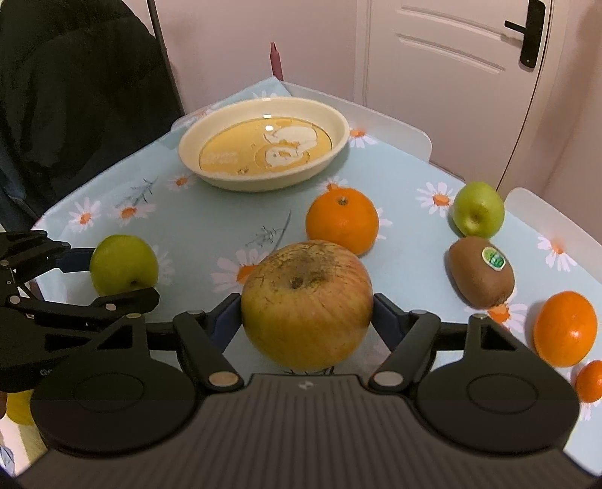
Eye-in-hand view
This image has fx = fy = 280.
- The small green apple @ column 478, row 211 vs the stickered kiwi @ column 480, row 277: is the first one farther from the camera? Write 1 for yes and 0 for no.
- 1
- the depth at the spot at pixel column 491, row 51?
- 69.7 centimeters.
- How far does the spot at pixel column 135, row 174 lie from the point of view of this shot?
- 31.7 centimeters.
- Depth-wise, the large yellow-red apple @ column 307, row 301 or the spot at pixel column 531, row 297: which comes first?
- The large yellow-red apple @ column 307, row 301.
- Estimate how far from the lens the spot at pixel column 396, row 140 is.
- 32.3 centimeters.
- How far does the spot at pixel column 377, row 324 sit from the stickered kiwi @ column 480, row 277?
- 10.9 centimeters.
